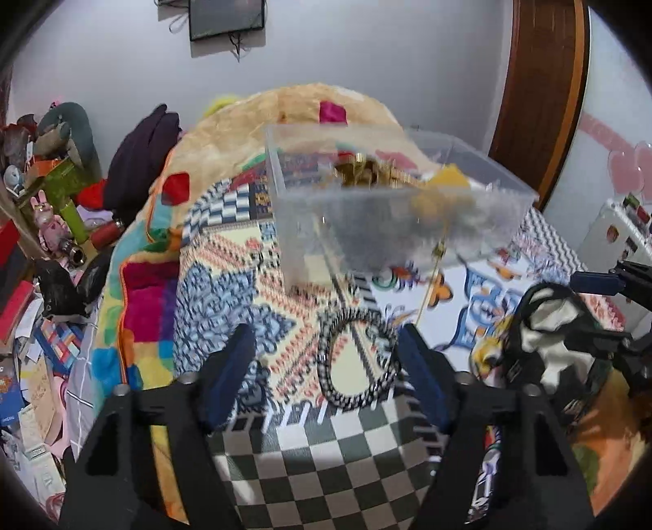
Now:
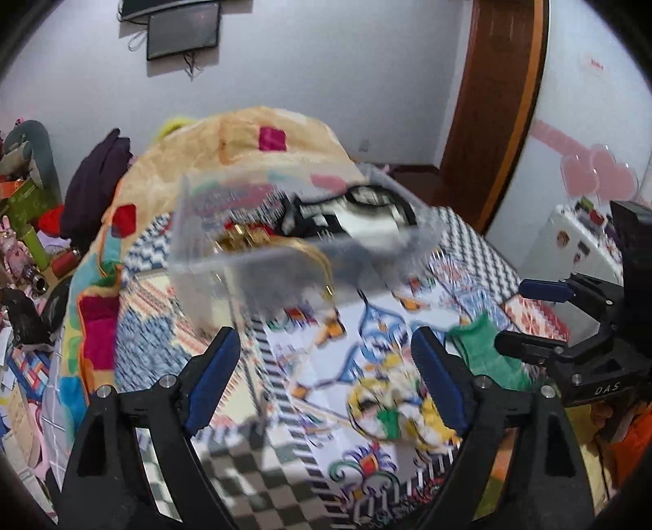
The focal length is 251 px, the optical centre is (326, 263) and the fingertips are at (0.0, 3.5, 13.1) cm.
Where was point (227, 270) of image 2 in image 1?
[339, 210]
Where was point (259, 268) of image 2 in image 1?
[374, 210]
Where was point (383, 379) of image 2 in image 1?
[502, 340]
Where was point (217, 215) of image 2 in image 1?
[296, 174]
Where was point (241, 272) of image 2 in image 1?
[354, 213]
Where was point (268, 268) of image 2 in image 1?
[384, 212]
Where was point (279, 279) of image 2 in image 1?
[391, 228]
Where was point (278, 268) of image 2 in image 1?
[394, 213]
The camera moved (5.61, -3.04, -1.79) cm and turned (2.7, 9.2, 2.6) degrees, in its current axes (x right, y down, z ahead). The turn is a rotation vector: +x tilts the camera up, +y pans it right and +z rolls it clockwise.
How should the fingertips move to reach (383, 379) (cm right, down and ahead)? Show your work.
Same point in image 1: (502, 340)
Lens distortion: too large to triangulate
Depth by eye ≈ 18.2 cm
Right of the camera ≈ 4.5 cm
Down from the camera ≈ 9.3 cm
Offset = (right, down, depth) − fingertips = (4.5, 9.3, 18.2) − (0.0, 3.5, 13.1) = (4.5, 5.8, 5.1) cm
Between the fingers? no
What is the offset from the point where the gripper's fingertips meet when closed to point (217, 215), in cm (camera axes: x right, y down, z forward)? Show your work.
Same point in image 1: (296, 174)
Lens distortion: too large to triangulate
Depth by eye ≈ 31.1 cm
Right of the camera ≈ -14.7 cm
Down from the camera ≈ -6.4 cm
Offset = (right, down, depth) − fingertips = (-14.7, -6.4, 31.1) − (0.0, 3.5, 13.1) = (-14.7, -9.9, 18.0) cm
Between the fingers? no
